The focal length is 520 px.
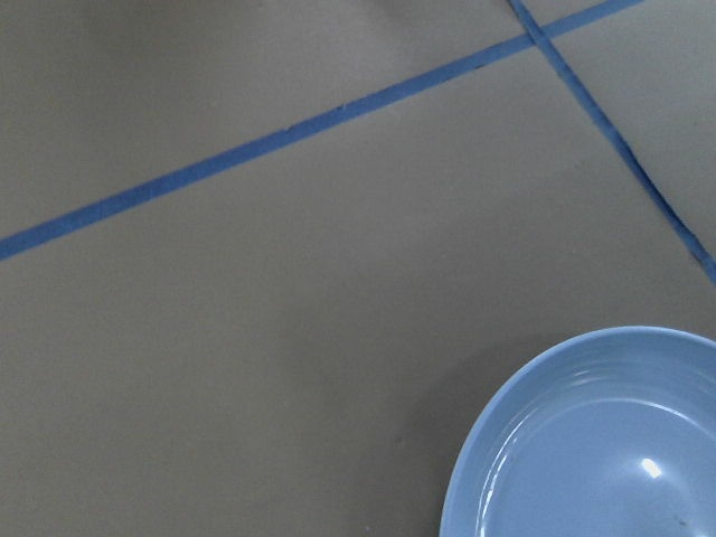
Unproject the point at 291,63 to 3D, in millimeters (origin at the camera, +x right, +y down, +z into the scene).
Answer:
(-36, -113, 282)

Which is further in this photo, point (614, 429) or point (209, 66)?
point (209, 66)

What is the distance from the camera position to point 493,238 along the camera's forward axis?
0.271m

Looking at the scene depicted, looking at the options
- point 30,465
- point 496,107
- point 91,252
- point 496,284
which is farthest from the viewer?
point 496,107

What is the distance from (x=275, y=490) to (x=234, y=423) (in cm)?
3.3

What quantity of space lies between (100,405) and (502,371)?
0.597 ft

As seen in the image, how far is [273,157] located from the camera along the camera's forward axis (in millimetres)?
265

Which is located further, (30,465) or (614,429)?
(614,429)

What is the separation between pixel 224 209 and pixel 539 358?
161mm

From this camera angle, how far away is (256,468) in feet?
0.729

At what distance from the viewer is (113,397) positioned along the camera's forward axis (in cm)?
22.2

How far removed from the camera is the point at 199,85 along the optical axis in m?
0.270

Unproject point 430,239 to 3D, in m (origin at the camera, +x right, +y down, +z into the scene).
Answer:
(0.037, -0.016, 0.265)

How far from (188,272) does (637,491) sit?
0.748 ft

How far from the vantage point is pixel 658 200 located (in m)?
0.294

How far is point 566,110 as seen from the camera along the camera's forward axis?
30.3 cm

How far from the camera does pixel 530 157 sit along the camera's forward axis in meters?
0.290

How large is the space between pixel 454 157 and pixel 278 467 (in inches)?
7.06

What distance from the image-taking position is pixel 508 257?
270mm

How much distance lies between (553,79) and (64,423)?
1.017 feet

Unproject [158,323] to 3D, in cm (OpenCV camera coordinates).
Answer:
(-9.0, 2.3, 23.3)

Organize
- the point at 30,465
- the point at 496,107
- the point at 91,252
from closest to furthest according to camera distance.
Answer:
the point at 30,465 < the point at 91,252 < the point at 496,107

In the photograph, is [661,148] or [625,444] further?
[661,148]
